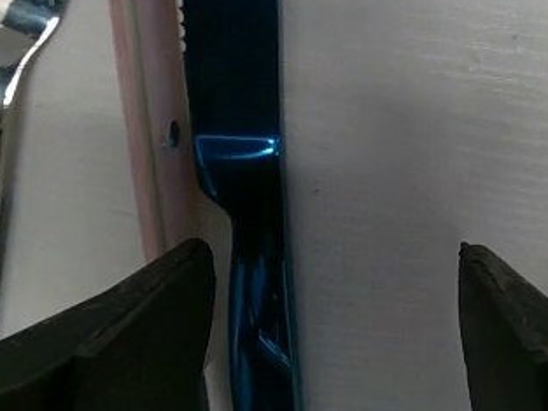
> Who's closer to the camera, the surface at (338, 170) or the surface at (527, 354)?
the surface at (527, 354)
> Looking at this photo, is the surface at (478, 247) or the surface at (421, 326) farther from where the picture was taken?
the surface at (421, 326)
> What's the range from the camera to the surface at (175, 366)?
about 12 centimetres
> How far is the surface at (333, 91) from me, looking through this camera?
about 15 centimetres
